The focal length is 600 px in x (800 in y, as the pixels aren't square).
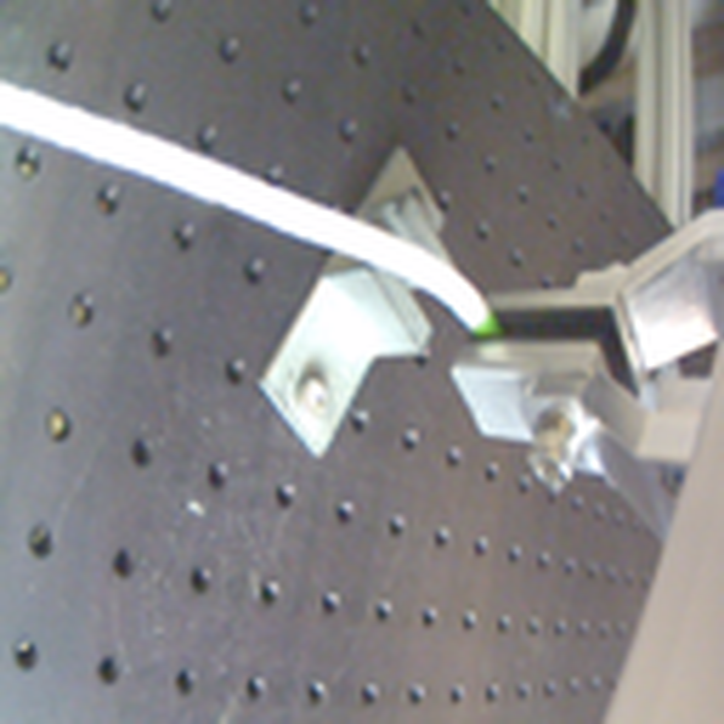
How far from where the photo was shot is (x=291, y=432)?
0.658 feet

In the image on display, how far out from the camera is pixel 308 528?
20.5 centimetres

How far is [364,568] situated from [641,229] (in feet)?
0.84

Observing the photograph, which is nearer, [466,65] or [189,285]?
[189,285]

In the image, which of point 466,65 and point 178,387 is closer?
point 178,387

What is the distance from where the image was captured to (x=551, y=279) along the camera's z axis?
0.29 metres

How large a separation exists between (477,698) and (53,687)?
184mm

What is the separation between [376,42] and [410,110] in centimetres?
2.5

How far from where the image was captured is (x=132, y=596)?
16.7 cm

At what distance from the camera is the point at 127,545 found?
0.546 feet

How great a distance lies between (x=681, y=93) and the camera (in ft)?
1.46

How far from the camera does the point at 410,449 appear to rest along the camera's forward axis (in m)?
0.23

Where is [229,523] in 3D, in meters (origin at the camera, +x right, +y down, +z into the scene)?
(-0.041, 0.037, 0.187)

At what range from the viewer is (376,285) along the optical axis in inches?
7.40

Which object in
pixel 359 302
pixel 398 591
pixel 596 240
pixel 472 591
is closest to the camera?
pixel 359 302

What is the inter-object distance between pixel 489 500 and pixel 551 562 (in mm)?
59

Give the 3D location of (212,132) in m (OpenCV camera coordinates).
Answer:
(-0.047, -0.056, 0.184)

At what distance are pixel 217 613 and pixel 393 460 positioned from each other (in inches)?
3.14

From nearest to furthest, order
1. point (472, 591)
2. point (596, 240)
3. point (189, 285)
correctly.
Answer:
point (189, 285), point (472, 591), point (596, 240)

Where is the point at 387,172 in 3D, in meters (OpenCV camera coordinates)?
(0.011, -0.055, 0.223)

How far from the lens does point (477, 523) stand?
0.26 meters

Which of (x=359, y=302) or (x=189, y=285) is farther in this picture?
(x=359, y=302)

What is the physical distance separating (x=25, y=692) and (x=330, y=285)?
13.8 centimetres
